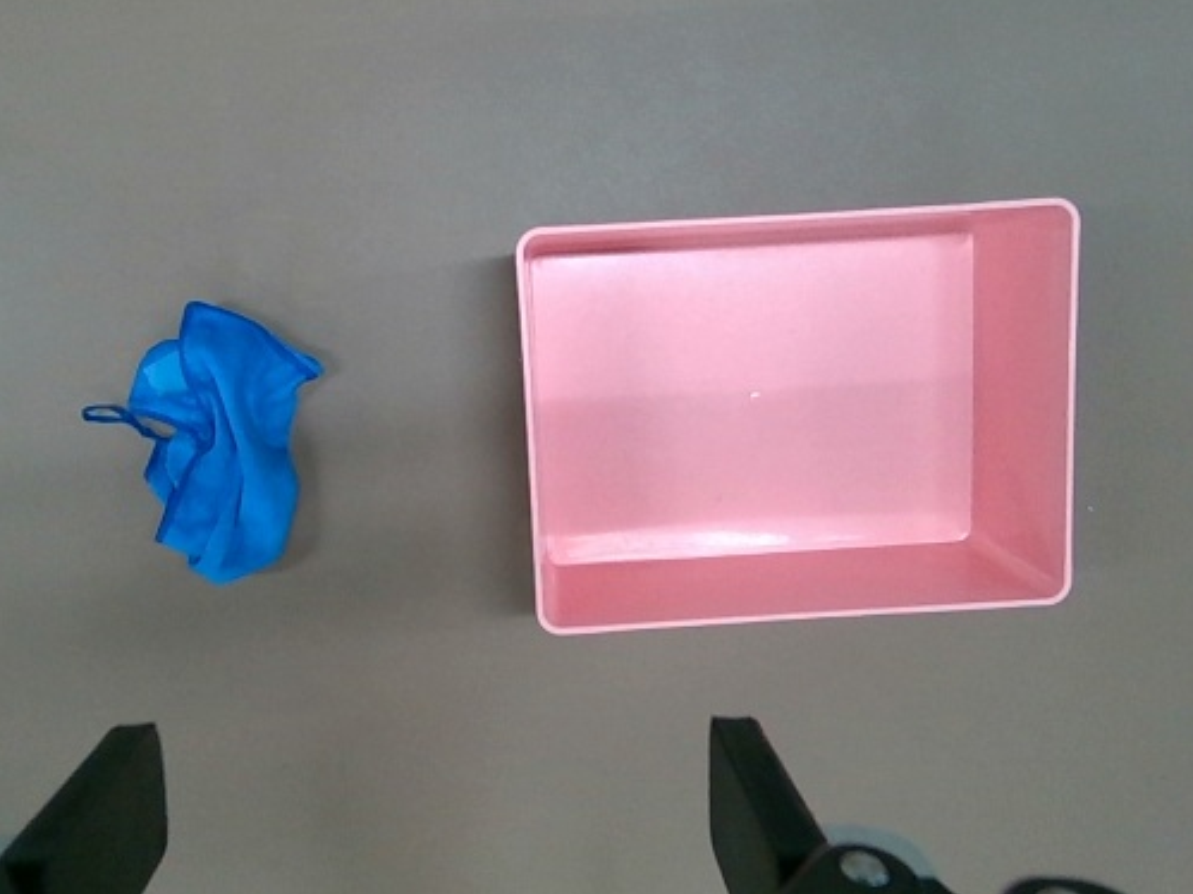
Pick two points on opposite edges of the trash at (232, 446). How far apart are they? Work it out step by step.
True size ~ 14.2 cm
Edge pixels: (143, 357), (294, 508)
Apparent size = sqrt((294 - 143)**2 + (508 - 357)**2) = 214 px
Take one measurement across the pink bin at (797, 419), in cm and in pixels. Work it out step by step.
True size ~ 33.1 cm
Edge pixels: (529, 432), (1073, 401)
Apparent size = sqrt((1073 - 529)**2 + (432 - 401)**2) = 545 px
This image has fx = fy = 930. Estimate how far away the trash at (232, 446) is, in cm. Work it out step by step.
Depth = focal length * true size / apparent size = 930 * 14.2 / 214 = 61.7 cm
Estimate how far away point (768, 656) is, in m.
0.660
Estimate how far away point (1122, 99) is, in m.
0.605
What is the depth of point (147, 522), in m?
0.654
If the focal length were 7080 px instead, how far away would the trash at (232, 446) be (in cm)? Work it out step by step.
Depth = focal length * true size / apparent size = 7080 * 14.2 / 214 = 469.8 cm
